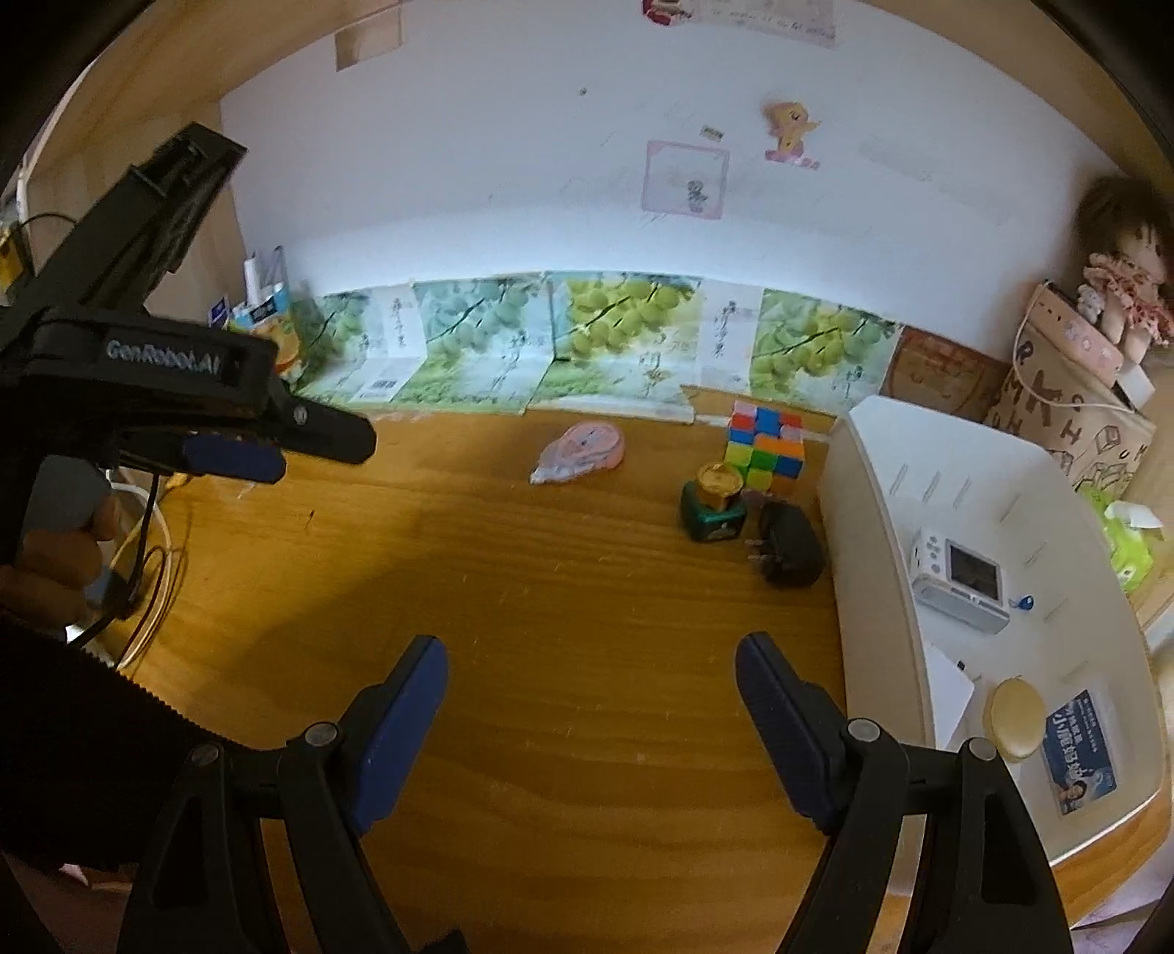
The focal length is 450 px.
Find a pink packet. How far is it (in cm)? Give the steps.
Location: (582, 456)
Opposite edges: (536, 463), (624, 437)
Apparent span = sqrt((624 - 536)^2 + (463 - 437)^2) = 92 px
Physical span: about 7.2 cm
Distance from the camera = focal length * physical span / apparent span = 450 * 7.2 / 92 = 35.2 cm
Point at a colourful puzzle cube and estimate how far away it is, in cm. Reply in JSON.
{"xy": [765, 448], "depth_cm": 28.6}
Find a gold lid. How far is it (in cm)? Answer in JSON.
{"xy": [715, 503], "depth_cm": 28.4}
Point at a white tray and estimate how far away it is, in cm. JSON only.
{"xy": [872, 514], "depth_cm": 21.5}
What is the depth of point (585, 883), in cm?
16.3
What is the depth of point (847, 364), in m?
0.411
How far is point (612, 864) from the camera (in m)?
0.170
